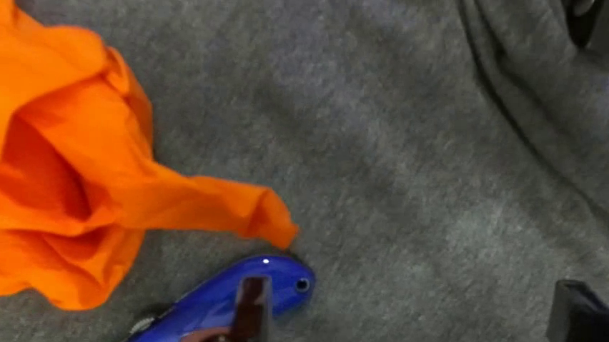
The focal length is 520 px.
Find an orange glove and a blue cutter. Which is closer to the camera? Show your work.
Orange glove: at (17, 161), depth ≈ 16.8 cm
Blue cutter: at (203, 297), depth ≈ 22.2 cm
Compare the depths: 16.8 < 22.2
Closer: orange glove
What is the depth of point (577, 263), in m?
0.26
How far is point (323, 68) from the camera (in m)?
0.22
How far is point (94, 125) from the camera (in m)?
0.16
